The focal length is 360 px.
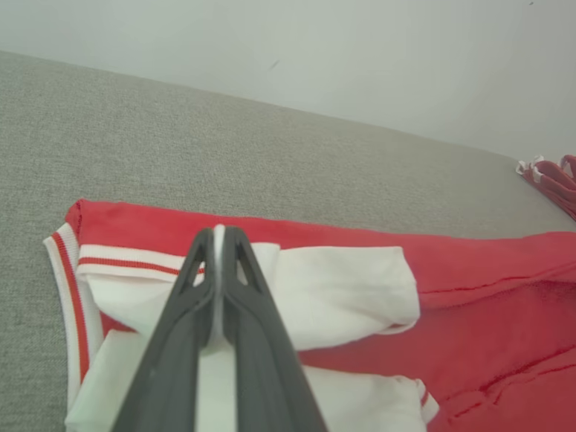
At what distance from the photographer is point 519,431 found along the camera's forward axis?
0.209m

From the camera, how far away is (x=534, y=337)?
0.277 metres

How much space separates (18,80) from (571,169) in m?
0.663

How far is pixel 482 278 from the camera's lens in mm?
257

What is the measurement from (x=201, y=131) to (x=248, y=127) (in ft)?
0.195

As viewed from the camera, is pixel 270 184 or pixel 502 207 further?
pixel 502 207

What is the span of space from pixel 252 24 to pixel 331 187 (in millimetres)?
346

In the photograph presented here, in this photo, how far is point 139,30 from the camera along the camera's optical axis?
47.8 cm

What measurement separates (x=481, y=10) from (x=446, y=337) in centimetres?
61.2

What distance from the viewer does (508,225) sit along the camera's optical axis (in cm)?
40.6

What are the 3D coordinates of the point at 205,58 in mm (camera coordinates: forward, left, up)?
(538, 123, 239)

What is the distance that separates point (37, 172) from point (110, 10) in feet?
1.214

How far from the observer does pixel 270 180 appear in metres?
0.283

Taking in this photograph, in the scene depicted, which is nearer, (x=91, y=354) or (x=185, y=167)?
(x=91, y=354)

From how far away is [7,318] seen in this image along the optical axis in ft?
0.426

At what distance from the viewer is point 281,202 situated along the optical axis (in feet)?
0.871

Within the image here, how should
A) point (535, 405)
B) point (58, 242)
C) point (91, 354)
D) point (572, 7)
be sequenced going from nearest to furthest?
point (91, 354)
point (58, 242)
point (535, 405)
point (572, 7)

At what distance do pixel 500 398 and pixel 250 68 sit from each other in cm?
51.8

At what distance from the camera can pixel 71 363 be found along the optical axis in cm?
13.0

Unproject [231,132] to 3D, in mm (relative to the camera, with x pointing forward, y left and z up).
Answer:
(325, 50, 75)

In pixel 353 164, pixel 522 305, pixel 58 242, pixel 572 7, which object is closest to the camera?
pixel 58 242

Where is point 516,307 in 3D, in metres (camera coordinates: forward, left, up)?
(0.288, -0.162, -0.066)

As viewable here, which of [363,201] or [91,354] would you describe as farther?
[363,201]
